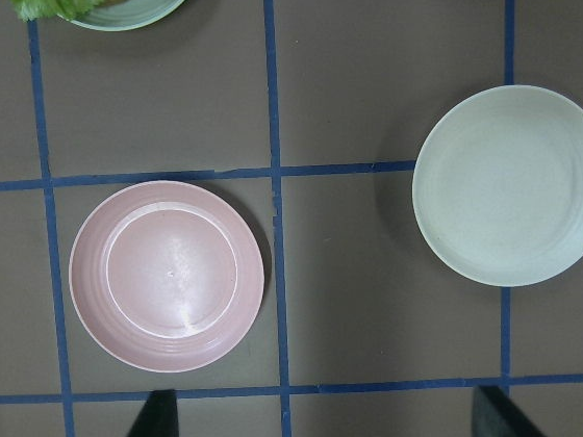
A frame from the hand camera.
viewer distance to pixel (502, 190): 0.509 metres
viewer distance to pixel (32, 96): 0.504 metres
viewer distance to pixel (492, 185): 0.508 metres
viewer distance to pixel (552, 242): 0.511 metres
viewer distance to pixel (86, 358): 0.532 metres
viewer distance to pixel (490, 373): 0.534 metres
